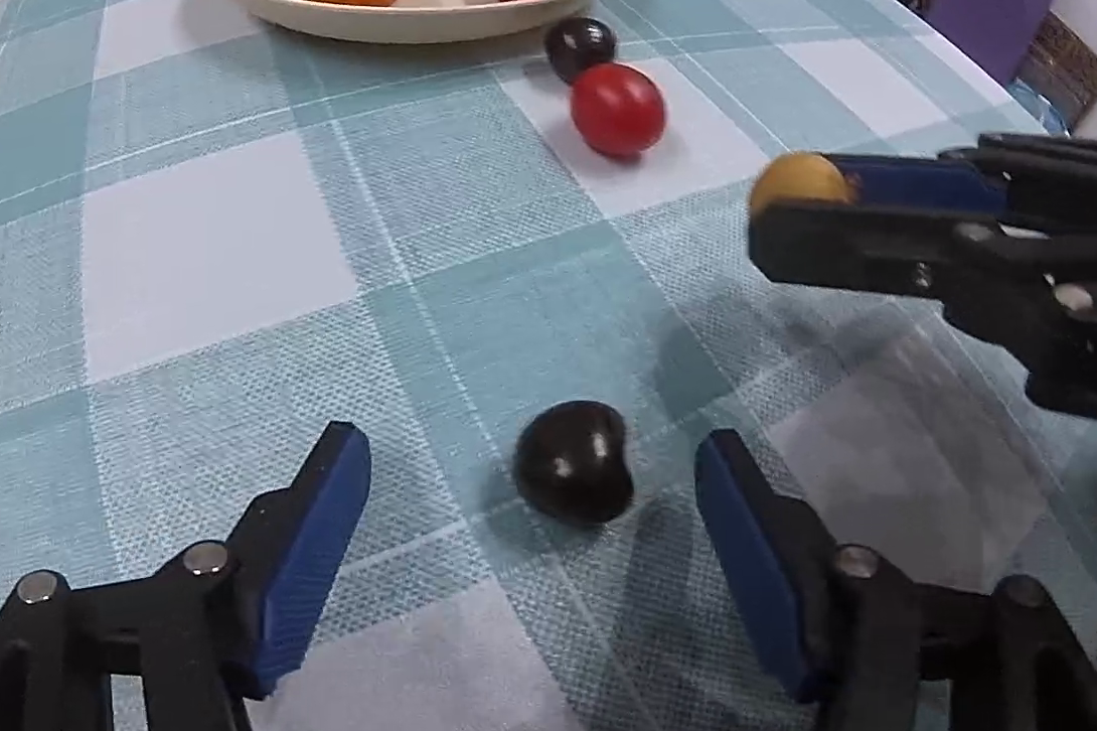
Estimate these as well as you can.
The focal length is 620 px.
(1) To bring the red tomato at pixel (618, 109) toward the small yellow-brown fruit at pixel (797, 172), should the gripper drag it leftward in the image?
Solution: No.
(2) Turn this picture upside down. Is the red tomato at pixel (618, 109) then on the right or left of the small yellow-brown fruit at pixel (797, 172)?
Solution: Right.
